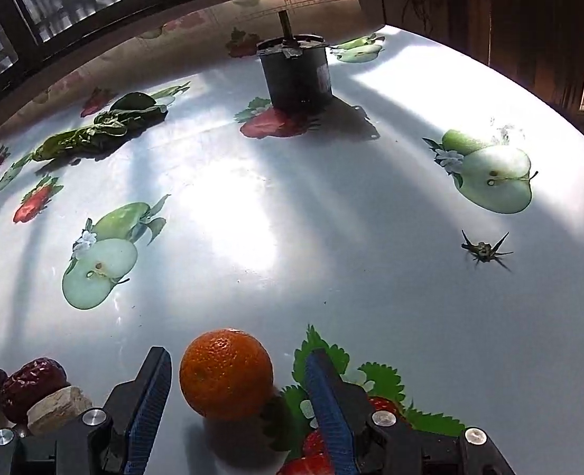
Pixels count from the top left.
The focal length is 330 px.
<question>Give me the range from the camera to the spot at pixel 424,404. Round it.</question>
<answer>From the lens, the spot at pixel 424,404 is about 11 centimeters away.</answer>
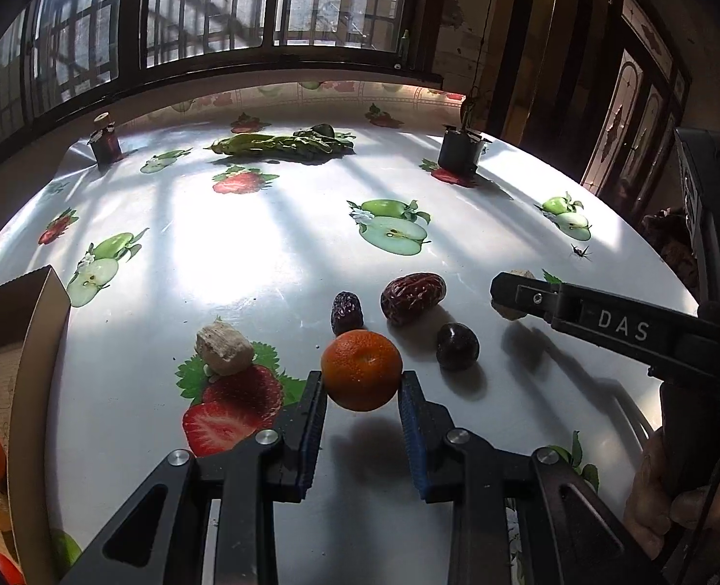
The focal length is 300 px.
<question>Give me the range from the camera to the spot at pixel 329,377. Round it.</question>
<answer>From the lens, the spot at pixel 329,377 is about 11 centimeters away.</answer>
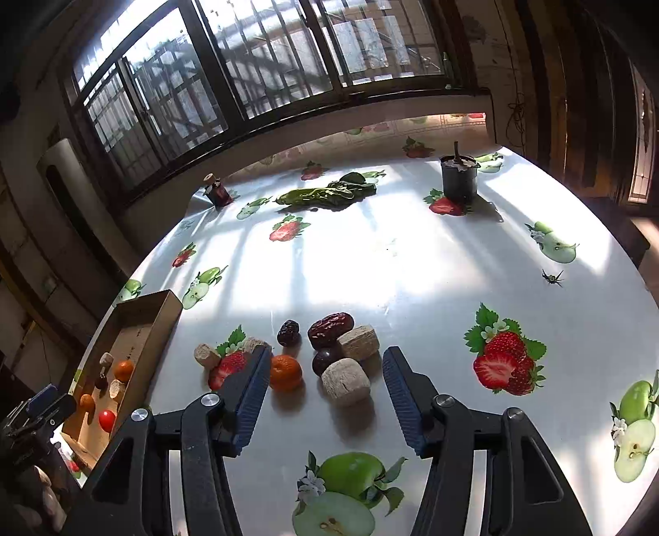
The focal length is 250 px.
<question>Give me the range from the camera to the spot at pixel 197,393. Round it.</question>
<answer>From the lens, the spot at pixel 197,393 is about 23 centimeters away.</answer>
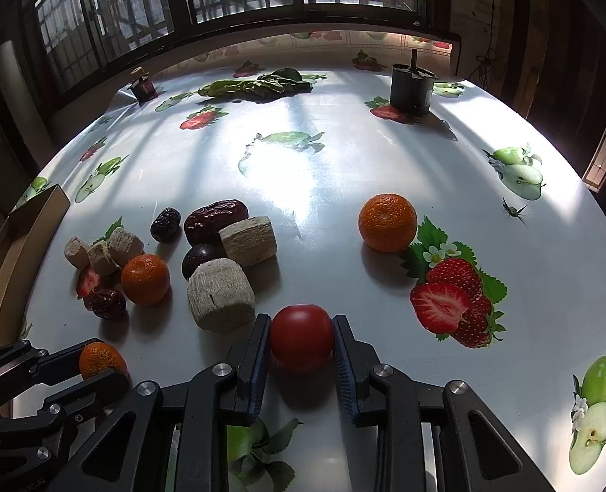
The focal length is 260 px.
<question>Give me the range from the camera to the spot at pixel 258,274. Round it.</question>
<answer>From the lens, the spot at pixel 258,274 is about 15 centimeters away.</answer>
